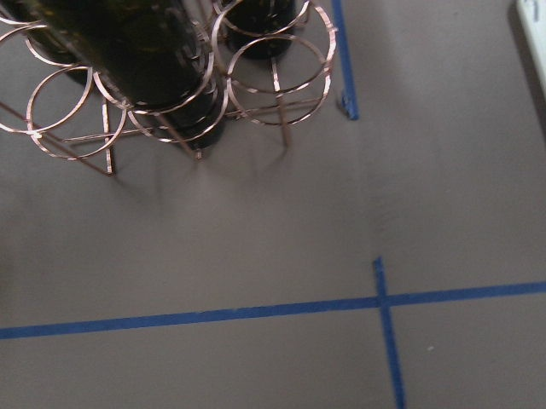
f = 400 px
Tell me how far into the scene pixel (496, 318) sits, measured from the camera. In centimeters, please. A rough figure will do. approximately 35 centimeters
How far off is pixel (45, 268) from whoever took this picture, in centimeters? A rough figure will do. approximately 38 centimeters
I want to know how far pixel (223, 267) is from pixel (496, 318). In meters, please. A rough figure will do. approximately 0.25 meters
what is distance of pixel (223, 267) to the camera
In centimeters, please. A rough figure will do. approximately 37 centimeters
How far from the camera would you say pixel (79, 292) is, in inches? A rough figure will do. approximately 15 inches
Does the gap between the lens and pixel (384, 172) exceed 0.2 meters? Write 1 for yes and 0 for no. 1
